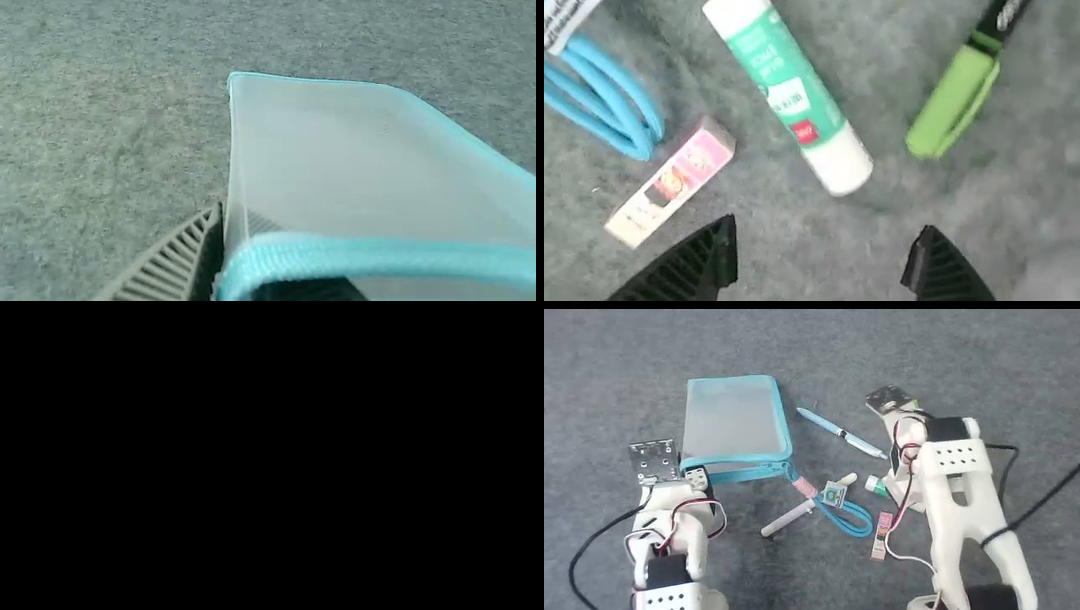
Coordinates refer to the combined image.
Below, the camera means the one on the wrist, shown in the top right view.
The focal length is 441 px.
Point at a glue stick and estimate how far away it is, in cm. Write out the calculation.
Position in the image: (786, 84)
Endpoints: (769, 102), (814, 72)
Apparent size = √((814 − 769)² + (102 − 72)²) = 54 px
True size ≈ 1.9 cm
Depth = focal length × true size ÷ apparent size = 441 × 1.9 ÷ 54 = 15.5 cm
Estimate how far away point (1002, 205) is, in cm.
18.4
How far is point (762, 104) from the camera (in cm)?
16.8
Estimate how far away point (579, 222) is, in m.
0.190
